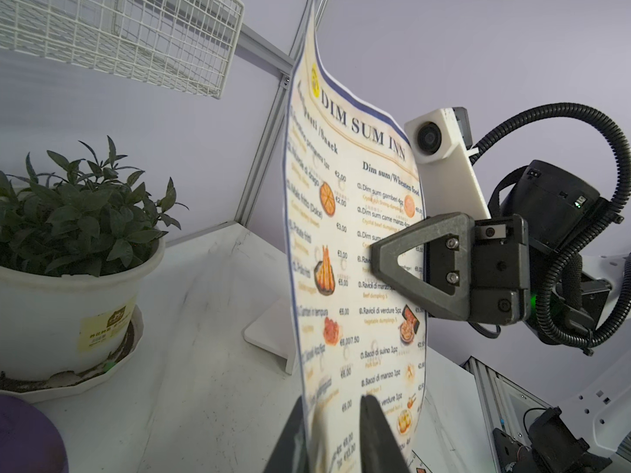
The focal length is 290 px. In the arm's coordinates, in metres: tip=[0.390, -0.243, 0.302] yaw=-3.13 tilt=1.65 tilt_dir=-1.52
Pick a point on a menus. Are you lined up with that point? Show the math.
Menus: pixel (352, 185)
Spot straight below the gripper: below the picture
Gap right in the picture ~ -0.017 m
Gap up in the picture ~ 0.083 m
Picture right, in the arm's axes = (cos(yaw), sin(yaw)) = (cos(-3.13), sin(-3.13)) = (-1.000, -0.012)
Picture up, in the arm's axes = (-sin(yaw), cos(yaw)) = (0.012, -1.000)
Move = gap right * picture right + gap up * picture up = -0.017 * (-1.000, -0.012) + 0.083 * (0.012, -1.000) = (0.018, -0.083) m
Target = tip + move = (0.390, -0.243) + (0.018, -0.083) = (0.408, -0.326) m
Length of the move = sqrt(0.018**2 + (-0.083)**2) = 0.085 m
Lined up (within 0.02 m)? 0.085 >= 0.02, so no
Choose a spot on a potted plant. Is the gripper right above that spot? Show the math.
Potted plant: pixel (54, 250)
Spot straight below the gripper: below the picture
Gap right in the picture ~ -0.226 m
Gap up in the picture ~ 0.171 m
Picture right, in the arm's axes = (cos(yaw), sin(yaw)) = (cos(-3.13), sin(-3.13)) = (-1.000, -0.012)
Picture up, in the arm's axes = (-sin(yaw), cos(yaw)) = (0.012, -1.000)
Move = gap right * picture right + gap up * picture up = -0.226 * (-1.000, -0.012) + 0.171 * (0.012, -1.000) = (0.228, -0.168) m
Target = tip + move = (0.390, -0.243) + (0.228, -0.168) = (0.618, -0.411) m
Length of the move = sqrt(0.228**2 + (-0.168)**2) = 0.283 m
Lined up (within 0.02 m)? 0.283 >= 0.02, so no
